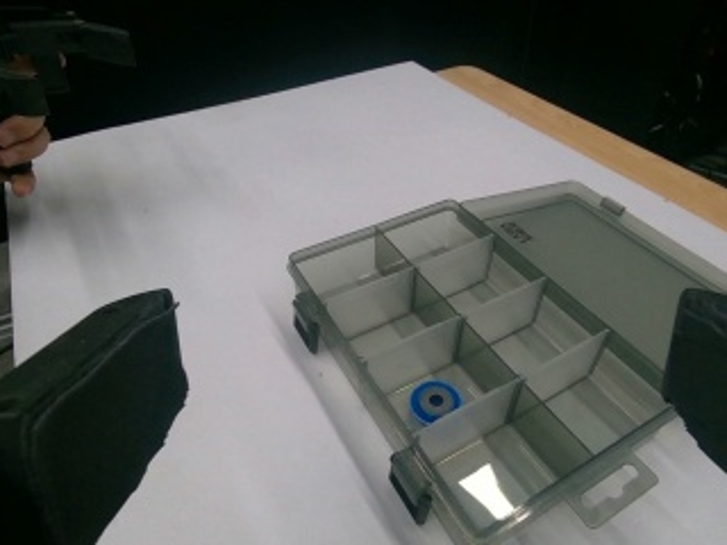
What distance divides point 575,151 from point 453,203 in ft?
0.703

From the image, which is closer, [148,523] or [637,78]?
[148,523]

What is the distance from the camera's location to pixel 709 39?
58.16 inches

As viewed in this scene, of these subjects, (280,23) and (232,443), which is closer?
(232,443)

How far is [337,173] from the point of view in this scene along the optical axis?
470 mm

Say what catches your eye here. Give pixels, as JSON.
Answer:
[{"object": "blue ring", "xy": [437, 400]}]

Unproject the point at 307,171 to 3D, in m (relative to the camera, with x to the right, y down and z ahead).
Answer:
(-0.053, -0.097, 0.475)

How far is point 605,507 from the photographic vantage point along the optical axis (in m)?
0.200

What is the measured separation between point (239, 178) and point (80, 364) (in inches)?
16.65

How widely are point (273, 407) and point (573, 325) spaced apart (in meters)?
0.193

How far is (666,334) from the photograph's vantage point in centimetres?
30.6

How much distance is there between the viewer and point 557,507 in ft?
0.770

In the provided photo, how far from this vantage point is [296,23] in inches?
35.38

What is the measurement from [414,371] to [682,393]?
20.9 centimetres

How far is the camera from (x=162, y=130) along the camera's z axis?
1.780ft

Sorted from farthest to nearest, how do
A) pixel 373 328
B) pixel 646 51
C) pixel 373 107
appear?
pixel 646 51 → pixel 373 107 → pixel 373 328

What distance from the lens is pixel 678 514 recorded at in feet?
0.761

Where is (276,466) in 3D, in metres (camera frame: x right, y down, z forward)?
(-0.045, 0.100, 0.256)
